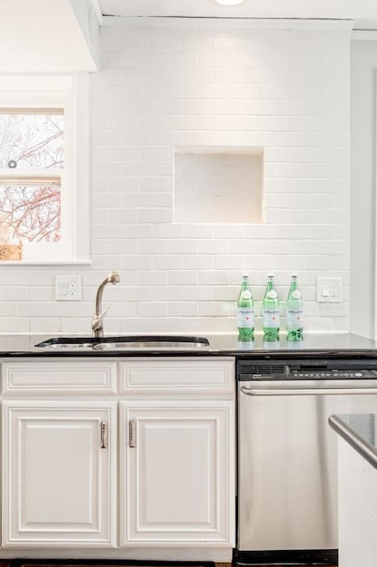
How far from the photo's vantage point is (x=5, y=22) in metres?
2.34

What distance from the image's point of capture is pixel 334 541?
7.94 ft

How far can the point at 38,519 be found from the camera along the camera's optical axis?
237cm

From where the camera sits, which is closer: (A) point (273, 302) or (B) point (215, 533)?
(B) point (215, 533)

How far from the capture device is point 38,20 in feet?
7.64

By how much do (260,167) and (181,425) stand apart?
59.5 inches

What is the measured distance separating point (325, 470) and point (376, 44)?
2272 mm

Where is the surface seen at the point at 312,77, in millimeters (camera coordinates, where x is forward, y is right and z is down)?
(3053, 657, -1089)

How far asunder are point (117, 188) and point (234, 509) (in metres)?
1.65

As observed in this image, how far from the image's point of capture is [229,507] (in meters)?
2.39

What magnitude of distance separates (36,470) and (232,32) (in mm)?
2340

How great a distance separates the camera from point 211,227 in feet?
9.90

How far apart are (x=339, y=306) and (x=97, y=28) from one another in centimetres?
190

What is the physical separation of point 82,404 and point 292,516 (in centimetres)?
98

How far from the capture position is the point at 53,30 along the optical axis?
95.9 inches

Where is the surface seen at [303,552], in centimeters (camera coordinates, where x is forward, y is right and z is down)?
(243, 48, 112)

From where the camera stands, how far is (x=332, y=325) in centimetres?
308

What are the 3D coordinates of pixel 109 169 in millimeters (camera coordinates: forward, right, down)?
(3005, -413, -594)

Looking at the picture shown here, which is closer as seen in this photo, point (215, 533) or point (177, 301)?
point (215, 533)

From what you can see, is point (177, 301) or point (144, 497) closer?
point (144, 497)

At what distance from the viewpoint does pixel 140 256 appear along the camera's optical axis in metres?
3.02
